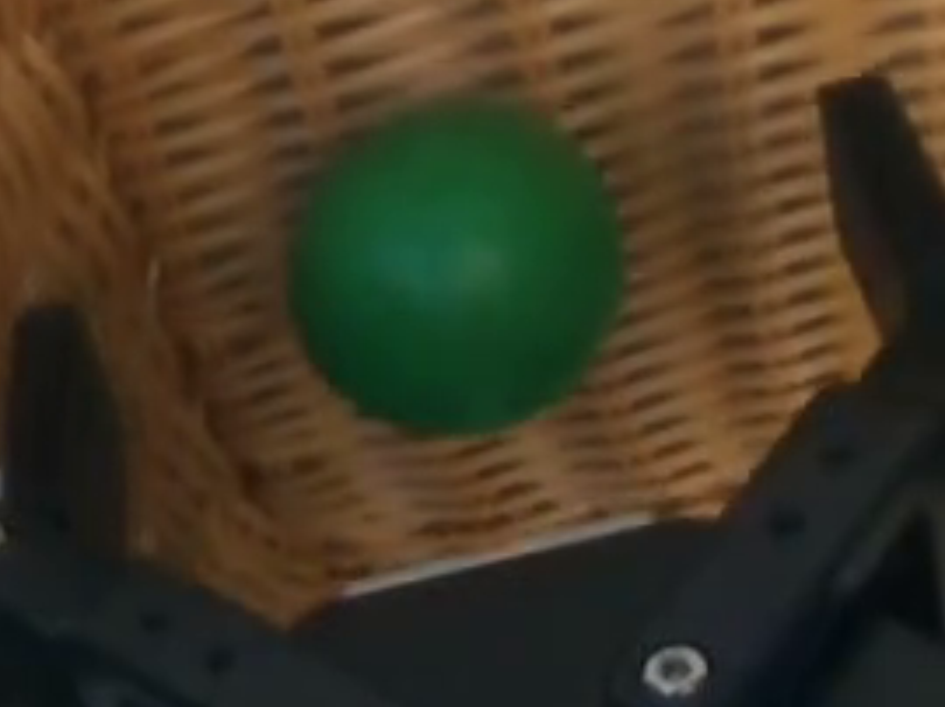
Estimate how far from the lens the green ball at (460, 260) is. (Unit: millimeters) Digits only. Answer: 258
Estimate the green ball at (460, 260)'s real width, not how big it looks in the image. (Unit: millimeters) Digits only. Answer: 42
